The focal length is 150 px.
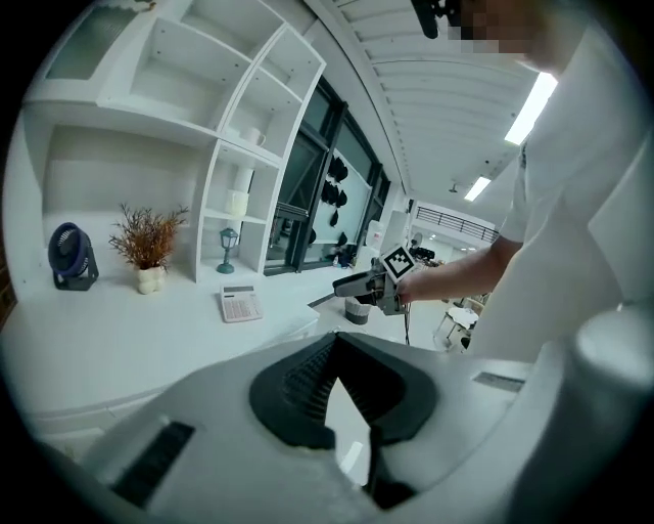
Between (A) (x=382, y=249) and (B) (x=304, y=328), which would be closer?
(B) (x=304, y=328)

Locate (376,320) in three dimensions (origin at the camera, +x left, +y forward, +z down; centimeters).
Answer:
(-64.1, 199.4, 83.4)

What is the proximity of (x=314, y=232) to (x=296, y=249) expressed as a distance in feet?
0.991

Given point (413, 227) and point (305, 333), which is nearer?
point (305, 333)

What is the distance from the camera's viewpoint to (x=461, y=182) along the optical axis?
2.706 meters

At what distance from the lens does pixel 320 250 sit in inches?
93.98

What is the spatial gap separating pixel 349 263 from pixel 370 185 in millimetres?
1683

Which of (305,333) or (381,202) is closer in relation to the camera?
(305,333)

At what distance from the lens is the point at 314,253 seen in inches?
89.17

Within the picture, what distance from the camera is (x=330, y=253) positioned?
105.10 inches

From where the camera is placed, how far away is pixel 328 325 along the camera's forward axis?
5.375 ft

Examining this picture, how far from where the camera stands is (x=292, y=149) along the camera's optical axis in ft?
4.384

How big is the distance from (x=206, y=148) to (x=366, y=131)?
8.059 feet

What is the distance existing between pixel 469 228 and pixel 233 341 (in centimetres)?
735.5

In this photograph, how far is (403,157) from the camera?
270.7 cm

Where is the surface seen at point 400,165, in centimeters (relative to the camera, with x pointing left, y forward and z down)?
(-152.1, 287.2, -206.7)

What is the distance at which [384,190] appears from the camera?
3655 mm

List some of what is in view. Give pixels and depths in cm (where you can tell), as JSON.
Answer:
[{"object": "calculator", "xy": [240, 302], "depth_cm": 42.6}, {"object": "small blue fan", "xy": [73, 256]}]
